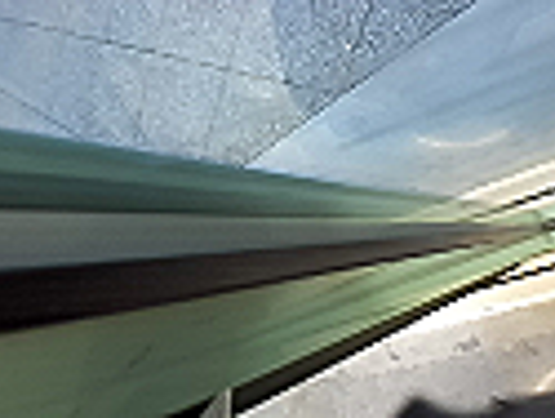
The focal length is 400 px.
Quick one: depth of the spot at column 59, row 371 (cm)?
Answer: about 13.1 cm
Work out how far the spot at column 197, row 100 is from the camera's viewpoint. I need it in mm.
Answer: about 1290 mm
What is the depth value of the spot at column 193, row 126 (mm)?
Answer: about 1316 mm
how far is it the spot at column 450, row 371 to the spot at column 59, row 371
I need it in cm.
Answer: about 98.2 cm
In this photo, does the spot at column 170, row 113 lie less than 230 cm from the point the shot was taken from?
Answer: yes
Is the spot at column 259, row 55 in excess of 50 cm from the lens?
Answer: yes
